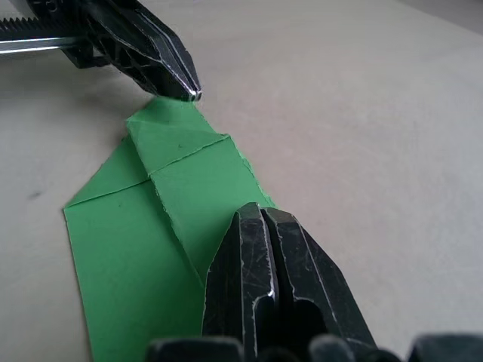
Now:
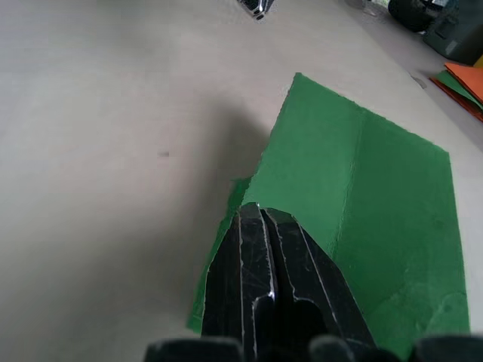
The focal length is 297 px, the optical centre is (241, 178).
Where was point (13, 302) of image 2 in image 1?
out of view
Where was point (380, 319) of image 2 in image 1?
hidden
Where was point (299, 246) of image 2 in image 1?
on the gripper
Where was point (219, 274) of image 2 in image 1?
on the gripper
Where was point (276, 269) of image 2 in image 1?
on the gripper
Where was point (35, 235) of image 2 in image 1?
out of view
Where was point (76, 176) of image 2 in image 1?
out of view
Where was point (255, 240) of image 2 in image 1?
on the gripper
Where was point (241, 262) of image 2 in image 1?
on the gripper
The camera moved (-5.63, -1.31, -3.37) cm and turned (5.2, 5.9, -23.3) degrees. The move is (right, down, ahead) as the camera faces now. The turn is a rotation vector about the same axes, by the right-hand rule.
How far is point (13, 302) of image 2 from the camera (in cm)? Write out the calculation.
In image 1: out of view, so can't triangulate
Depth by eye ≈ 8.6 cm
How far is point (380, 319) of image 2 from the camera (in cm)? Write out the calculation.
In image 1: hidden, so can't triangulate
Depth by eye ≈ 10.1 cm
